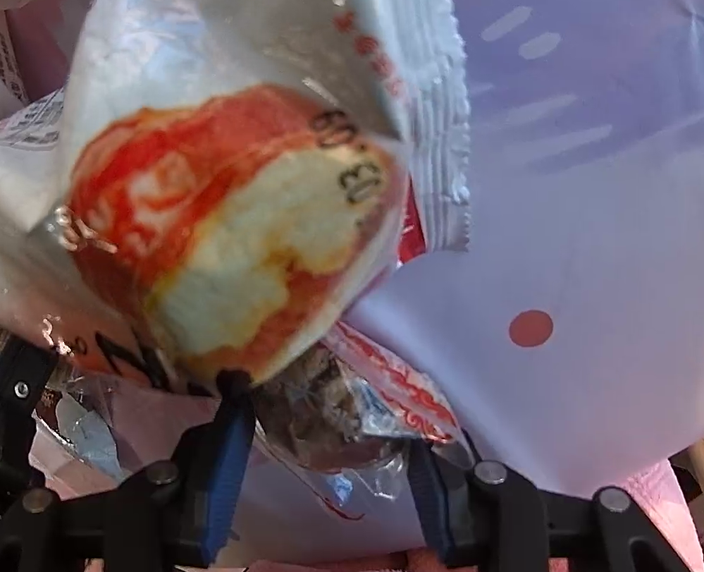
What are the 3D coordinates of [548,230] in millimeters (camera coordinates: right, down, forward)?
(49, -13, 98)

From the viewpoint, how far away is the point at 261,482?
0.184 m

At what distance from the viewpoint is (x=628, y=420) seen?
0.406 feet

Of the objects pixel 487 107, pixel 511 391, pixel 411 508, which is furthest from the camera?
pixel 411 508

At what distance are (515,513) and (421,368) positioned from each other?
0.065m

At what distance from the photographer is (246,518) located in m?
0.210

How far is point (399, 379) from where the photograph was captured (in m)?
0.099

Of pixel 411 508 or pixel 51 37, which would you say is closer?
pixel 51 37

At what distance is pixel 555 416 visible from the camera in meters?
0.128

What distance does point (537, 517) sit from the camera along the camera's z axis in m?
0.063

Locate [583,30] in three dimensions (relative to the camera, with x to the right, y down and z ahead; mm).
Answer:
(52, -55, 72)

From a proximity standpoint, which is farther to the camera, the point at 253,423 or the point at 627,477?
the point at 627,477

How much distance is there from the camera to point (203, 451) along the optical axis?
0.084 metres

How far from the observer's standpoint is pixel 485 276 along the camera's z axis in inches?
4.25

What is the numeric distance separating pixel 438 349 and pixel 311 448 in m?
0.046

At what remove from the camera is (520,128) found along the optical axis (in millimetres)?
87

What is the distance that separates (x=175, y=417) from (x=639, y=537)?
6.92 inches

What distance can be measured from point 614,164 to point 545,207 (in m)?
0.021

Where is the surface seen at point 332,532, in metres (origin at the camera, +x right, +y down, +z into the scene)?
(-0.008, 0.128, 0.197)

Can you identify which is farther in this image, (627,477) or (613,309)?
(627,477)

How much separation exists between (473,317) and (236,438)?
6.9cm

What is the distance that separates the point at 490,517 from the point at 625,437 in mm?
97

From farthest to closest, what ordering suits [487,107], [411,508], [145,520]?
[411,508]
[487,107]
[145,520]
